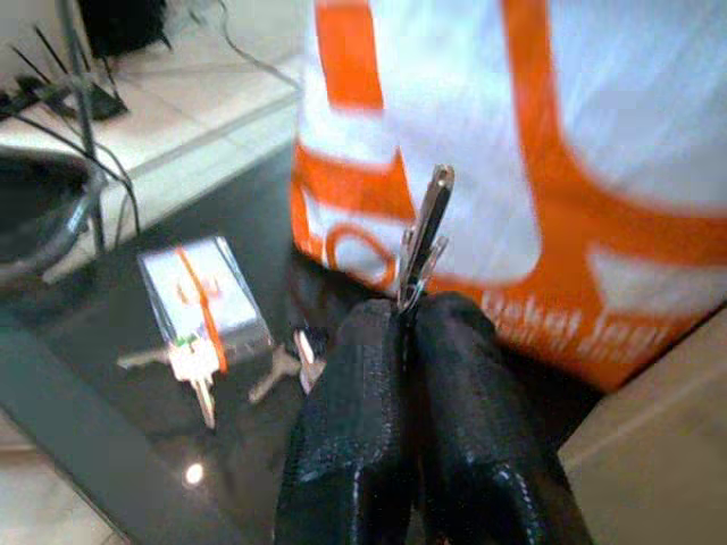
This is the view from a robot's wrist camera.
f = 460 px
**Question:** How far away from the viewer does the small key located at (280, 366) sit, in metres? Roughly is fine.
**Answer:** 0.29 metres

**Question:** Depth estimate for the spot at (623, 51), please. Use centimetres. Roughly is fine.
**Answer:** 18 centimetres

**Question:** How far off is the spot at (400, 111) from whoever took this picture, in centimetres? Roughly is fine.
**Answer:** 24 centimetres

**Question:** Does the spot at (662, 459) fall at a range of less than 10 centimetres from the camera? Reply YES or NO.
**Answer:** NO

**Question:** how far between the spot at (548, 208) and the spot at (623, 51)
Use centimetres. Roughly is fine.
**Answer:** 7 centimetres

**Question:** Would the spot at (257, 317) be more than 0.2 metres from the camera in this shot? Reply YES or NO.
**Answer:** YES

